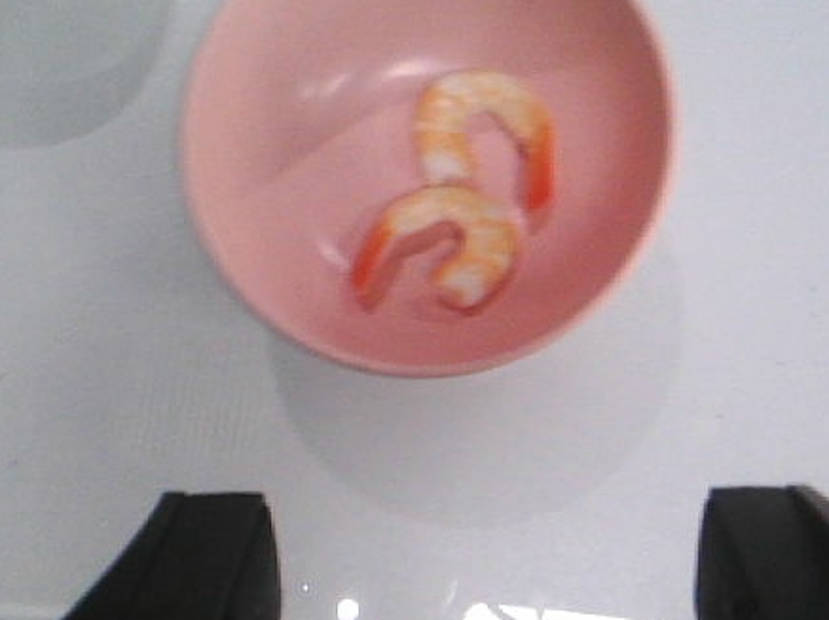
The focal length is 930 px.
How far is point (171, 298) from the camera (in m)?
0.305
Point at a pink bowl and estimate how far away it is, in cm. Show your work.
Position in the image: (264, 141)
Edge pixels: (218, 16), (633, 253)
Apparent span = √((633 - 218)² + (253 - 16)²) = 478 px
Real span ≈ 13.1 cm
Distance = focal length × real span / apparent span = 930 × 13.1 / 478 = 25.5 cm
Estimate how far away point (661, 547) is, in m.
0.303
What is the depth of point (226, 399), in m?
0.301
